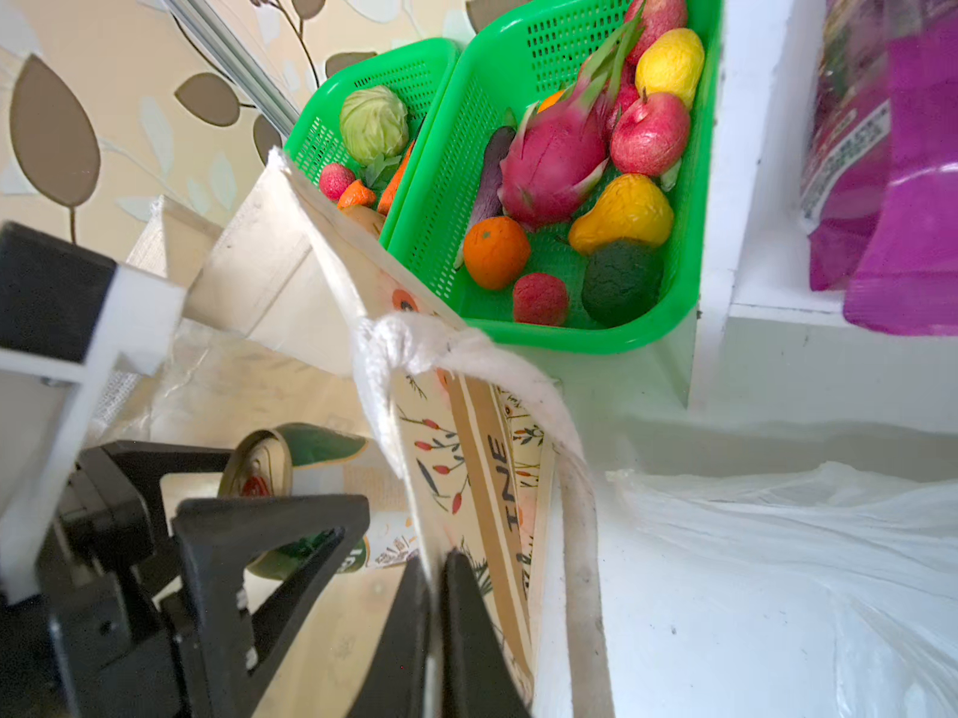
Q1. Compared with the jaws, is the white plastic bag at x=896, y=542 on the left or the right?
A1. Right

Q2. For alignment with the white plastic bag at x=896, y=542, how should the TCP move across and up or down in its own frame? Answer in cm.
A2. Right: 23.0 cm and down: 8.4 cm

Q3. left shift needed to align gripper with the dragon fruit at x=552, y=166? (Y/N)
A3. N

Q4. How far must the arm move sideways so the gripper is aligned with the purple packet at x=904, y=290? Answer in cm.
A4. Right: 13.9 cm

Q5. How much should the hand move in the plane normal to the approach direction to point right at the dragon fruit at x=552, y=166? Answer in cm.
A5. Right: 10.7 cm and up: 6.2 cm

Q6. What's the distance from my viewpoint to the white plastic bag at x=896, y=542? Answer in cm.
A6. Roughly 20.0 cm

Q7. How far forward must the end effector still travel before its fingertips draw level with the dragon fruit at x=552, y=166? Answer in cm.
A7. Roughly 32.7 cm

